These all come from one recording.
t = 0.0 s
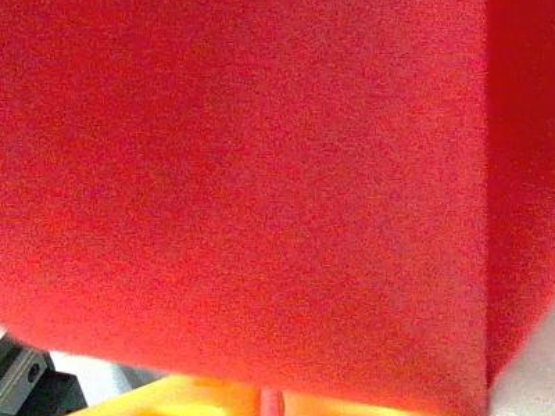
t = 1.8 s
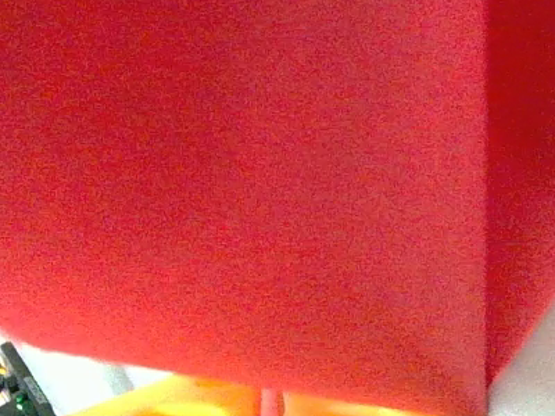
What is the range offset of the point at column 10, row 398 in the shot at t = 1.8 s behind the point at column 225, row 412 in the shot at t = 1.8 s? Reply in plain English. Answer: Subtracting the depth of the point at column 225, row 412 in the shot at t = 1.8 s from that of the point at column 10, row 398 in the shot at t = 1.8 s gives 0.426m.
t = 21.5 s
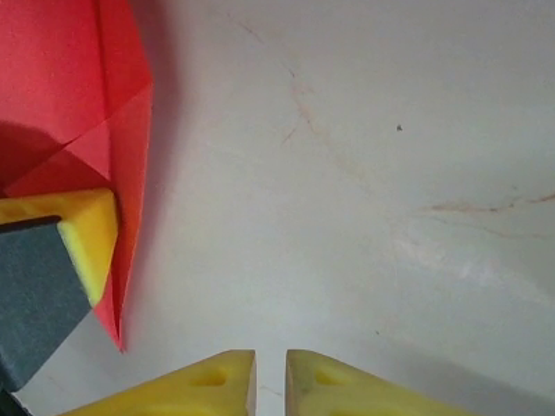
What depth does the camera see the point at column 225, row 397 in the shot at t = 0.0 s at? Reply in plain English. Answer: From the lens, the point at column 225, row 397 in the shot at t = 0.0 s is about 0.074m away.
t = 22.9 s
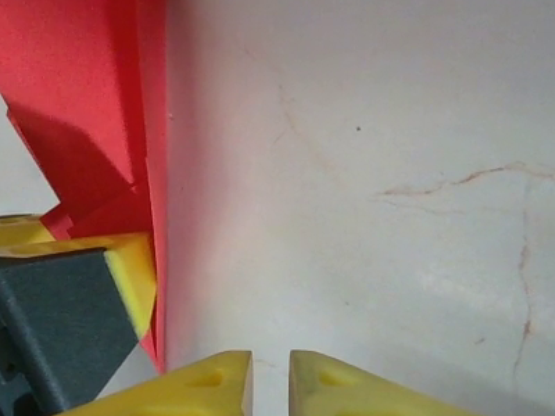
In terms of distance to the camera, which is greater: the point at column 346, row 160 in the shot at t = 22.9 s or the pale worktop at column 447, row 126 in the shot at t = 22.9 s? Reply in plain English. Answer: Comparing how far the point at column 346, row 160 in the shot at t = 22.9 s and the pale worktop at column 447, row 126 in the shot at t = 22.9 s are from the camera, the farther is the point at column 346, row 160 in the shot at t = 22.9 s.
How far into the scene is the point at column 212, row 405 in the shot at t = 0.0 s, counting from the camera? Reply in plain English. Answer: Judging by eye, the point at column 212, row 405 in the shot at t = 0.0 s is 0.072m from the camera.
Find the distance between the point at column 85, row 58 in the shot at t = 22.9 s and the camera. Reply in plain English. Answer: From where the picture was taken, the point at column 85, row 58 in the shot at t = 22.9 s is about 0.189m away.
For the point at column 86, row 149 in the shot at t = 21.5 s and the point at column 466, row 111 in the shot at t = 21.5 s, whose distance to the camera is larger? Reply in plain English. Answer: Of the point at column 86, row 149 in the shot at t = 21.5 s and the point at column 466, row 111 in the shot at t = 21.5 s, the more distant from the viewpoint is the point at column 86, row 149 in the shot at t = 21.5 s.
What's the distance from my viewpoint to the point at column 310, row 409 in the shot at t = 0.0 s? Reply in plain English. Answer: Relative to the camera, the point at column 310, row 409 in the shot at t = 0.0 s sits at a depth of 0.071m.
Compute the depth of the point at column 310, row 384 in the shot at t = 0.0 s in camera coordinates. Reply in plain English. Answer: The distance between the camera and the point at column 310, row 384 in the shot at t = 0.0 s comes out to 0.074m.
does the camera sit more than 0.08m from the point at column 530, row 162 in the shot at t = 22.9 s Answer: Yes.
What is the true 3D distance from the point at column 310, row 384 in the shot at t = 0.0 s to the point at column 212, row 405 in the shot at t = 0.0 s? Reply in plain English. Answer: Going straight from the point at column 310, row 384 in the shot at t = 0.0 s to the point at column 212, row 405 in the shot at t = 0.0 s covers 0.013m.
